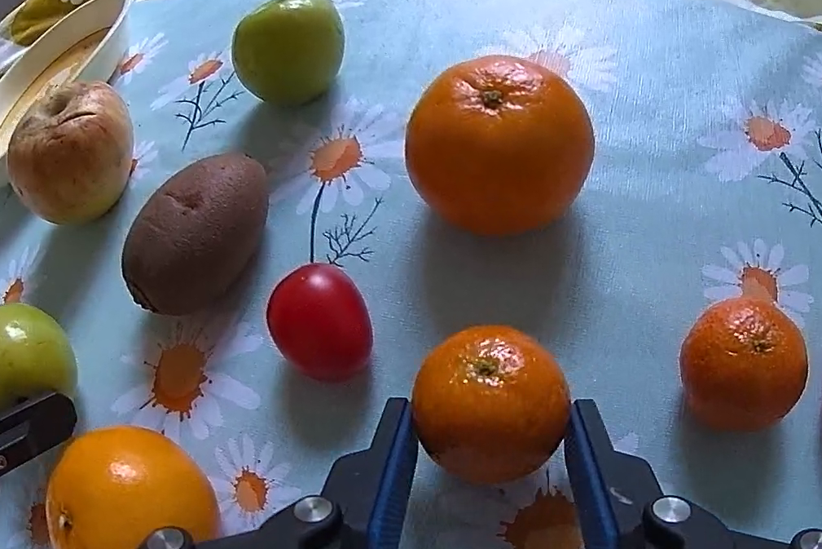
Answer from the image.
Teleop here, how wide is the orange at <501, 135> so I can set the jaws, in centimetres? About 5.4 cm, judging by the image.
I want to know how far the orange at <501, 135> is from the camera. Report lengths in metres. 0.130 m.
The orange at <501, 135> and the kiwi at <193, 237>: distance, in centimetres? Close to 10.2 cm.
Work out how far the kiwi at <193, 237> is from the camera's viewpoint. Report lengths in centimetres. It's about 14.1 cm away.
